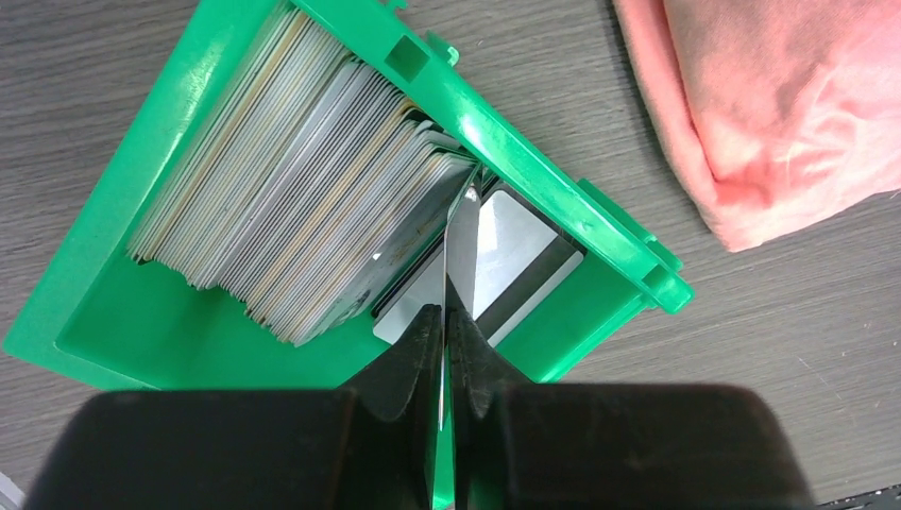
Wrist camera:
how much do we shift the wrist sideways to center the fingers on the green tray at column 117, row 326 left by 9.0 centimeters
Tell me the distance from the camera to the green tray. 12.7 centimeters
